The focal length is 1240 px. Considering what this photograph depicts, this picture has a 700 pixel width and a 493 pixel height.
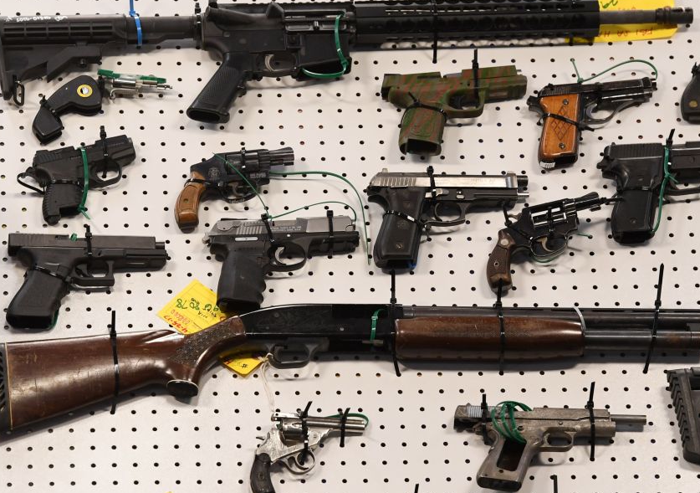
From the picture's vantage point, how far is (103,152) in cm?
516

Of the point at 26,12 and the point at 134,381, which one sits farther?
the point at 26,12

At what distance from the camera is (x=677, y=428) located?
478cm

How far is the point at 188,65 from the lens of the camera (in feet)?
18.0

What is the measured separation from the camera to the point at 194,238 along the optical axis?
5.13 meters

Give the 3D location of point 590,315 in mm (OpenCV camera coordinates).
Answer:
(939, 268, 4836)

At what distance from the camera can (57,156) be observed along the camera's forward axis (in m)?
5.15

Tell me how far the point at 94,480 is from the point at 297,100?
1847 mm

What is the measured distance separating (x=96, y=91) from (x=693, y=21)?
268 centimetres

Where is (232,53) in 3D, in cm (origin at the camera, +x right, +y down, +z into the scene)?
(-51, -84, 538)

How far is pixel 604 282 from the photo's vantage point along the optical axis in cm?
504

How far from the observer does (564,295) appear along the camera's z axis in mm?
5020

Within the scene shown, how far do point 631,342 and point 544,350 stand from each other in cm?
34

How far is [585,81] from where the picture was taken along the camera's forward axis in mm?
5437

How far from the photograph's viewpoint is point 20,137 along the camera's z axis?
5304 mm

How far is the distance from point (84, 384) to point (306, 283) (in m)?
0.99

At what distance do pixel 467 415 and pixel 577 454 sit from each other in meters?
0.45

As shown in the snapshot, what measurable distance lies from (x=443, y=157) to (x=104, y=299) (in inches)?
60.8

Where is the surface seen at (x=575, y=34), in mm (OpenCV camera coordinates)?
(1004, -940, 5487)
